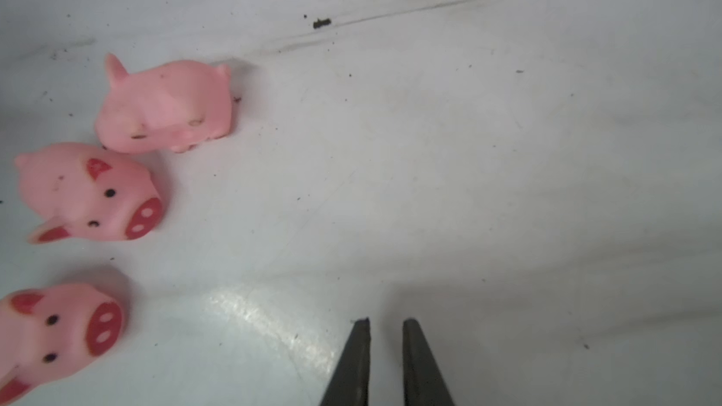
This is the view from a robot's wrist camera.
wrist-cam vertical offset from the gripper axis to the small pink plastic pig @ (92, 195): up 3.3 centimetres
camera depth of the small pink plastic pig @ (92, 195): 10.4 centimetres
the small pink plastic pig @ (92, 195) lateral side relative to the gripper: left
